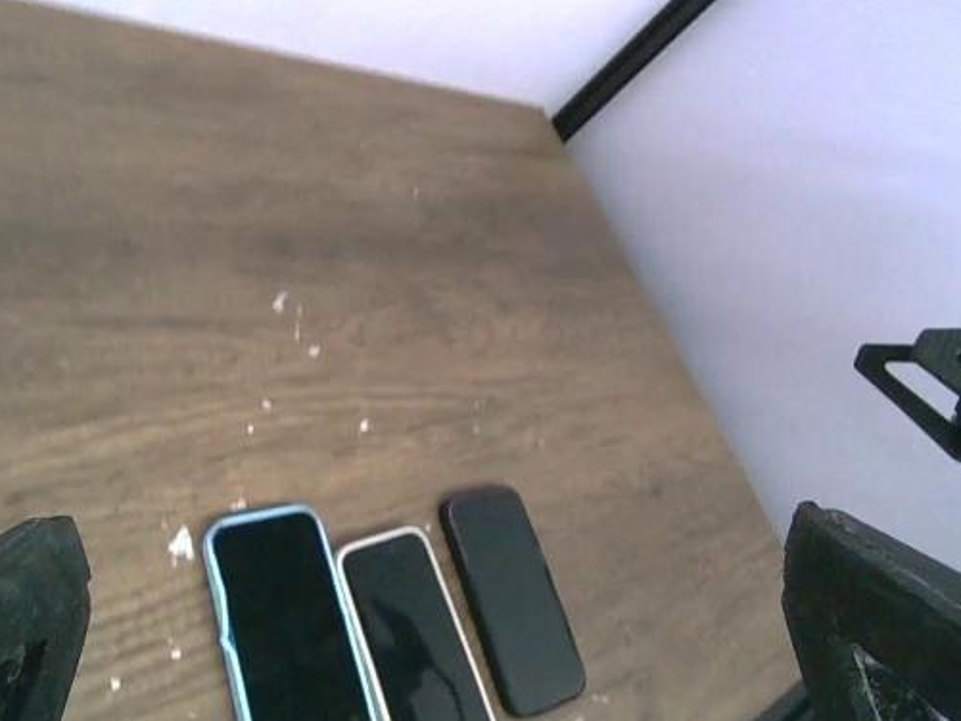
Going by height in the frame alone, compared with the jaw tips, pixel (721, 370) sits higher.
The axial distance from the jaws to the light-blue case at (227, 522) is 27.0cm.
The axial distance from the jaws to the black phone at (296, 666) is 21.7cm.
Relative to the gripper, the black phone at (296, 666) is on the left.
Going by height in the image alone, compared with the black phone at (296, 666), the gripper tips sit higher.
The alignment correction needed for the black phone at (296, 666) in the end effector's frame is 7.5cm to the left and 29.8cm down.
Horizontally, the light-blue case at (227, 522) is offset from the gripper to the left.
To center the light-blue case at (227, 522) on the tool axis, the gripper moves 12.0cm to the left and 24.1cm down.
